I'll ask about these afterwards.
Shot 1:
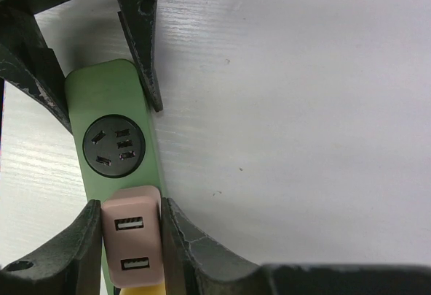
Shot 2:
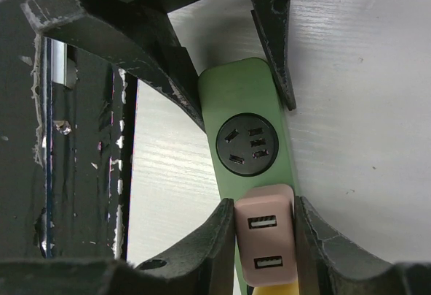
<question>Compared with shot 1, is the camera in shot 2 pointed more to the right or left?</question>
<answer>left</answer>
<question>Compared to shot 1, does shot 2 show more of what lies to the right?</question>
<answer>no</answer>
